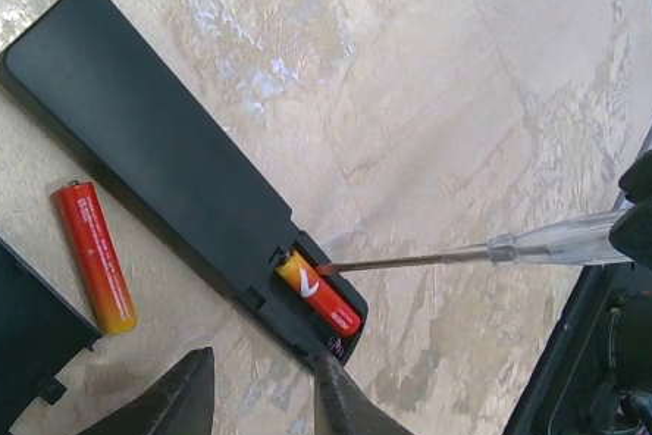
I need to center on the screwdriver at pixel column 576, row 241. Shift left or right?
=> right
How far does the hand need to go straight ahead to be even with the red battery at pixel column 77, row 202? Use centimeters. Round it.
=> ~4 cm
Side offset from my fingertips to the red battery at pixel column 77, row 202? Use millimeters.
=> left by 50 mm
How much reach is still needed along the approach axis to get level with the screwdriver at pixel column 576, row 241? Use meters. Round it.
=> ~0.02 m
